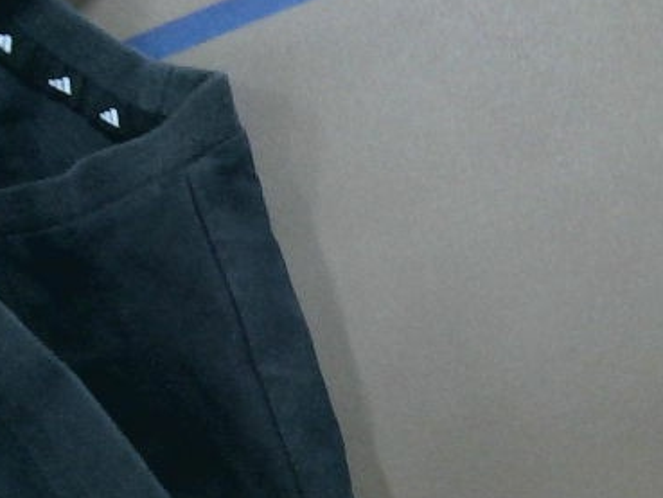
distance camera the surface at (636,247)
Roughly is fine. 0.21 metres
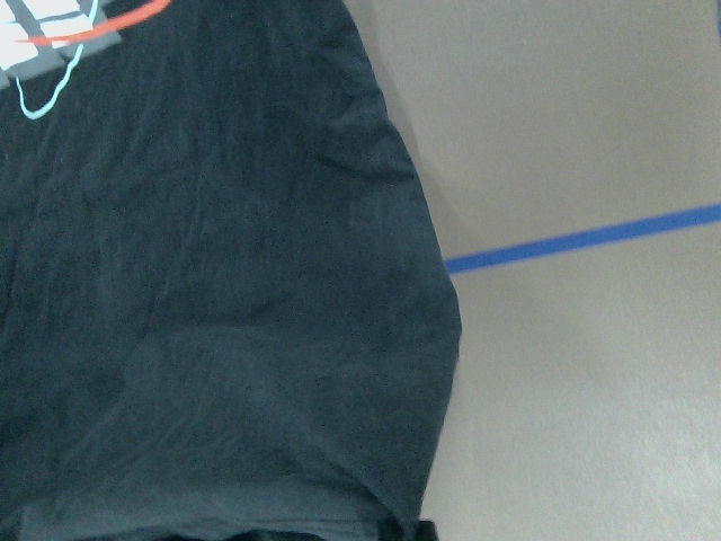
distance camera the surface at (704,177)
Roughly is fine. 0.29 metres
